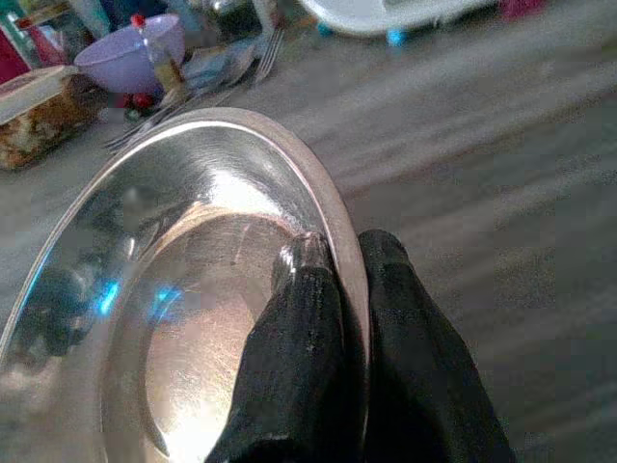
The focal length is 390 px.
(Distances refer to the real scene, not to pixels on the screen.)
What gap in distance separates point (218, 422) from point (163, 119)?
29.6cm

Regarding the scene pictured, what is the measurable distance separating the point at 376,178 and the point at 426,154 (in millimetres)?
27

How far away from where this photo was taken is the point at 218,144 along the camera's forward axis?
131 mm

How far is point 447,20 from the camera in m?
0.287

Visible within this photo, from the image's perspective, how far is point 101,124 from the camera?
0.394 meters

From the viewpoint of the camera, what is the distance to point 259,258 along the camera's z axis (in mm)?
139

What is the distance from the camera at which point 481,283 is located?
0.119 m

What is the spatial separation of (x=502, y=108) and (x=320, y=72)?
0.155m

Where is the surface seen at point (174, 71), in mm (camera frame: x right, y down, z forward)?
(-143, -165, 415)

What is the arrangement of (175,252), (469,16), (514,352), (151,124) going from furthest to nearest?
(151,124), (469,16), (175,252), (514,352)

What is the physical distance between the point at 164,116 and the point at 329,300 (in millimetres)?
334

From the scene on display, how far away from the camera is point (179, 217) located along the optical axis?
0.533ft

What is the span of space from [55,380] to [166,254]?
0.064 m

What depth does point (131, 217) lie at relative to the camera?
6.42 inches

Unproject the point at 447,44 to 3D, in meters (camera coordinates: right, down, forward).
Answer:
(0.092, -0.121, 0.259)

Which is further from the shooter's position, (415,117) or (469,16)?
(469,16)

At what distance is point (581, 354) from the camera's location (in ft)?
0.317

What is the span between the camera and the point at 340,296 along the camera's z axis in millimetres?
76

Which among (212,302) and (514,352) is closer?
(514,352)

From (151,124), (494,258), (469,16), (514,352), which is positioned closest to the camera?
(514,352)

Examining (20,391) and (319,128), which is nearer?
(20,391)

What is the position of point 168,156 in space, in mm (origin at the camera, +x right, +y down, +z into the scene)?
(-52, -26, 143)
